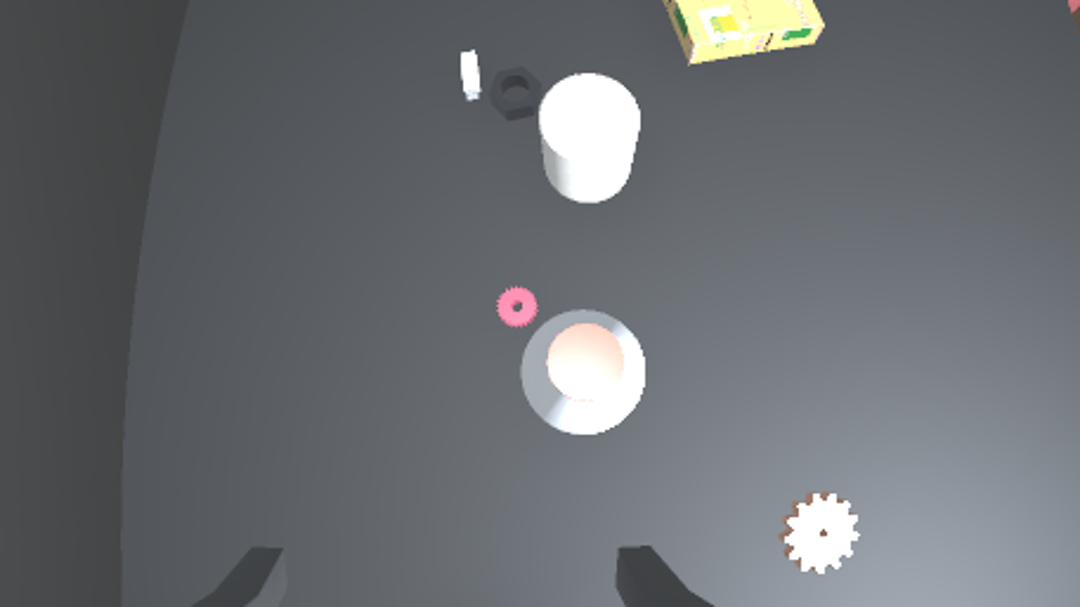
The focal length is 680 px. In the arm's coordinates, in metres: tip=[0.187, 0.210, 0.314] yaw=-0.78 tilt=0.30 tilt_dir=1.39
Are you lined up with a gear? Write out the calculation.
Gear: pixel (511, 301)
Going straight down, the gripper lands at: (528, 473)
Error right in the picture ≈ -0.009 m
Error up in the picture ≈ 0.110 m
Picture right, in the arm's axes = (cos(yaw), sin(yaw)) = (cos(-0.78), sin(-0.78)) = (0.711, -0.703)
Picture up, in the arm's axes = (-sin(yaw), cos(yaw)) = (0.703, 0.711)
Move = error right × picture right + error up × picture up = -0.009 × (0.711, -0.703) + 0.110 × (0.703, 0.711) = (0.071, 0.085) m
Target = tip + move = (0.187, 0.210) + (0.071, 0.085) = (0.258, 0.295) m
Distance to move = √(0.071² + 0.085²) = 0.111 m
Lined up (within 0.02 m)? 0.111 ≥ 0.02, so no
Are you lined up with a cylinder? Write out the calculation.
Cylinder: pixel (589, 135)
Going straight down, the gripper lands at: (528, 473)
Error right in the picture ≈ 0.044 m
Error up in the picture ≈ 0.194 m
Picture right, in the arm's axes = (cos(yaw), sin(yaw)) = (cos(-0.78), sin(-0.78)) = (0.711, -0.703)
Picture up, in the arm's axes = (-sin(yaw), cos(yaw)) = (0.703, 0.711)
Move = error right × picture right + error up × picture up = 0.044 × (0.711, -0.703) + 0.194 × (0.703, 0.711) = (0.168, 0.107) m
Target = tip + move = (0.187, 0.210) + (0.168, 0.107) = (0.355, 0.317) m
Distance to move = √(0.168² + 0.107²) = 0.199 m
Lined up (within 0.02 m)? 0.199 ≥ 0.02, so no
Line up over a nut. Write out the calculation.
Nut: pixel (516, 81)
Going straight down, the gripper lands at: (528, 473)
Error right in the picture ≈ -0.001 m
Error up in the picture ≈ 0.269 m
Picture right, in the arm's axes = (cos(yaw), sin(yaw)) = (cos(-0.78), sin(-0.78)) = (0.711, -0.703)
Picture up, in the arm's axes = (-sin(yaw), cos(yaw)) = (0.703, 0.711)
Move = error right × picture right + error up × picture up = -0.001 × (0.711, -0.703) + 0.269 × (0.703, 0.711) = (0.188, 0.192) m
Target = tip + move = (0.187, 0.210) + (0.188, 0.192) = (0.375, 0.402) m
Distance to move = √(0.188² + 0.192²) = 0.269 m
Lined up before the move (within 0.02 m)? 0.269 ≥ 0.02, so no
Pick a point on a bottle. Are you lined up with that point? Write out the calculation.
Bottle: pixel (582, 371)
Going straight down, the gripper lands at: (528, 473)
Error right in the picture ≈ 0.032 m
Error up in the picture ≈ 0.053 m
Picture right, in the arm's axes = (cos(yaw), sin(yaw)) = (cos(-0.78), sin(-0.78)) = (0.711, -0.703)
Picture up, in the arm's axes = (-sin(yaw), cos(yaw)) = (0.703, 0.711)
Move = error right × picture right + error up × picture up = 0.032 × (0.711, -0.703) + 0.053 × (0.703, 0.711) = (0.060, 0.015) m
Target = tip + move = (0.187, 0.210) + (0.060, 0.015) = (0.247, 0.225) m
Distance to move = √(0.060² + 0.015²) = 0.062 m
Lined up (within 0.02 m)? 0.062 ≥ 0.02, so no
